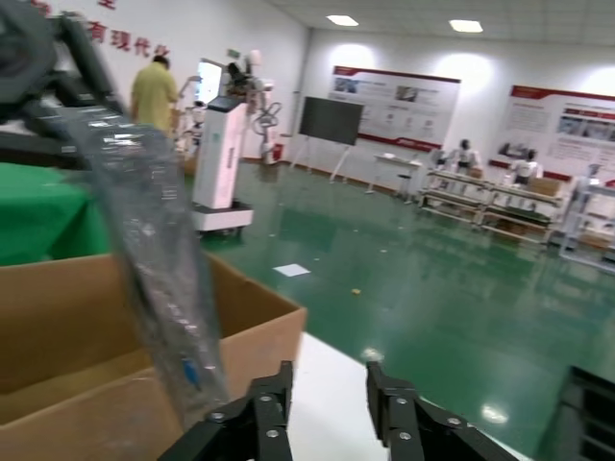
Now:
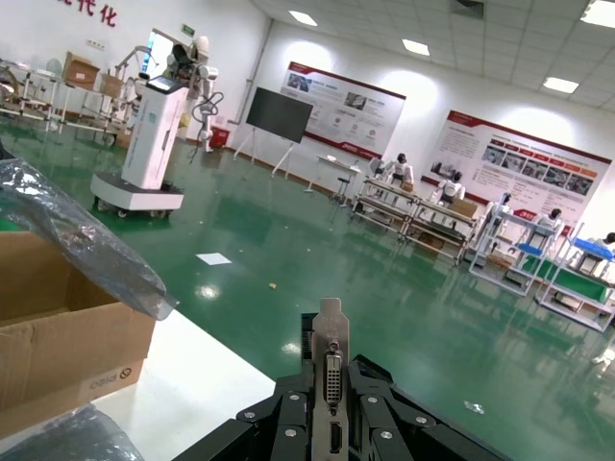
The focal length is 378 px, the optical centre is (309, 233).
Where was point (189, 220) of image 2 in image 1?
[259, 235]
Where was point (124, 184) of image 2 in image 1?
[196, 207]
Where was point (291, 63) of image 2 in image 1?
[335, 68]
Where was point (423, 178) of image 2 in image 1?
[491, 162]
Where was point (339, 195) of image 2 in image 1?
[402, 192]
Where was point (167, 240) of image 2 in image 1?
[243, 256]
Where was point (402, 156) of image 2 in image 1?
[465, 142]
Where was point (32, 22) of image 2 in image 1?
hidden
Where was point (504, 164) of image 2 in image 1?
[585, 133]
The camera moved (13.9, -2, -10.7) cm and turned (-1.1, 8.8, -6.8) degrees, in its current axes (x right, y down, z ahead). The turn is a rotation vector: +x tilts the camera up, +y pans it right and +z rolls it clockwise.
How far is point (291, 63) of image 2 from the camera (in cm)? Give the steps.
In image 1: (335, 68)
Lens distortion: small
Corrected for the turn = (335, 68) rotated by (1.1, -8.8, 6.8) degrees = (297, 61)
Shift in x = 297 - 291 = 6 px, too small to triangulate
Depth by eye: about 758.7 cm
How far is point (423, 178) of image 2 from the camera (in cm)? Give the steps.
In image 1: (491, 162)
Lens distortion: small
Corrected for the turn = (491, 162) rotated by (1.1, -8.8, 6.8) degrees = (431, 176)
Shift in x = 431 - 423 = 8 px, too small to triangulate
Depth by eye: about 706.5 cm
